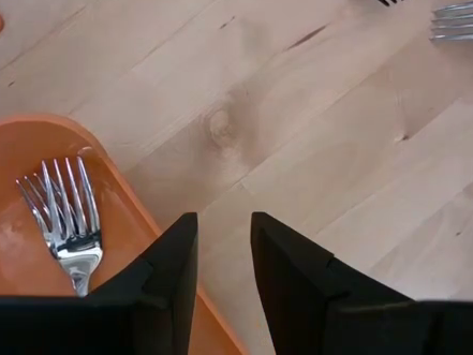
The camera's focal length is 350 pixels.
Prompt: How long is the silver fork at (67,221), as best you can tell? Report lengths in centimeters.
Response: 6.8 centimetres

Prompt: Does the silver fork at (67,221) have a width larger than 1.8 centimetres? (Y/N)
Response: Y

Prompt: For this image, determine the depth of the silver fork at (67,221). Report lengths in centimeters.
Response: 19.7 centimetres

